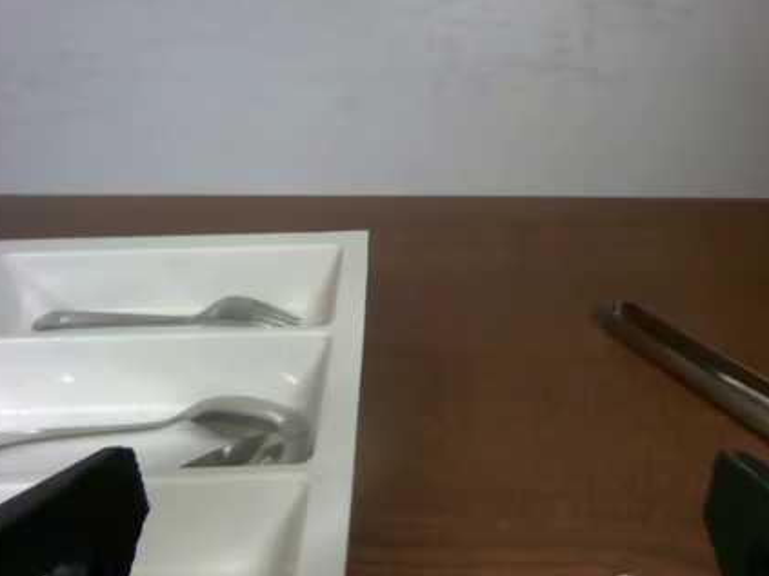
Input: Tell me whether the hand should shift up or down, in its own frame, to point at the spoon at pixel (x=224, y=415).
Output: down
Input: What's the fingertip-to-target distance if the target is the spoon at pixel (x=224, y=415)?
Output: 265 millimetres
